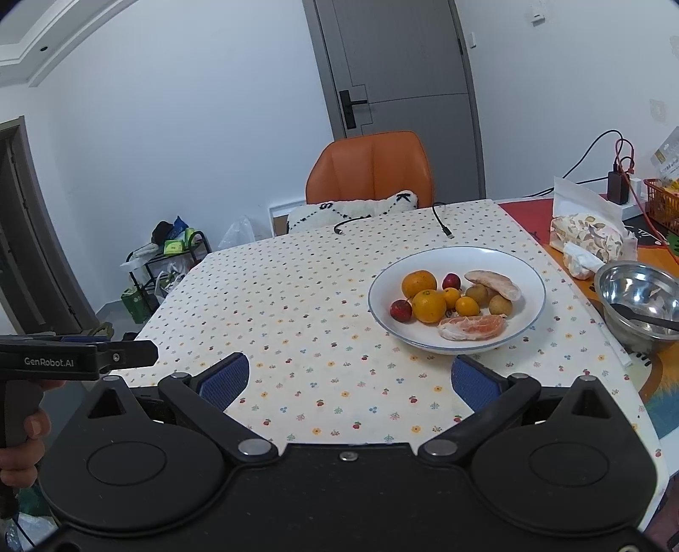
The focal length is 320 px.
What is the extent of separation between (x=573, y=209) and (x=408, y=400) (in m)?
0.380

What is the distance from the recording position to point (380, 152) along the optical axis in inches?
41.71

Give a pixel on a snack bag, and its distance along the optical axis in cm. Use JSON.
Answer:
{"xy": [590, 234], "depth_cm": 35.9}

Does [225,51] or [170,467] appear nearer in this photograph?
[170,467]

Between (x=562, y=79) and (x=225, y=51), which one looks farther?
(x=225, y=51)

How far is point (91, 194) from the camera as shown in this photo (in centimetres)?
182.2

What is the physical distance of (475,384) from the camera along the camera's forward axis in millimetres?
109

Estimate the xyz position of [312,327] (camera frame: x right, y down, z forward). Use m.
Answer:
(-0.047, 0.061, 0.406)

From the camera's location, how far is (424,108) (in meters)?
1.633

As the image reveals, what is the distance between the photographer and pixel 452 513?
0.039 m

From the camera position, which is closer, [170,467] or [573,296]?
[170,467]

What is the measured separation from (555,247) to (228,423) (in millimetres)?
531

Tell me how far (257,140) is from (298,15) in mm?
840

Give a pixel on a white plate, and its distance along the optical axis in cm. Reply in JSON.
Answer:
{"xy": [526, 272], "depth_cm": 34.5}

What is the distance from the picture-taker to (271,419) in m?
0.283

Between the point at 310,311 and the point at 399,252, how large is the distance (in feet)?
0.636

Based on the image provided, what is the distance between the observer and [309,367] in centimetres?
34.0

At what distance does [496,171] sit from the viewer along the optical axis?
5.238 ft

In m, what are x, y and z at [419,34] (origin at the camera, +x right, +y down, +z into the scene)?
(0.407, -1.431, 1.403)

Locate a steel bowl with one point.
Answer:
(641, 301)
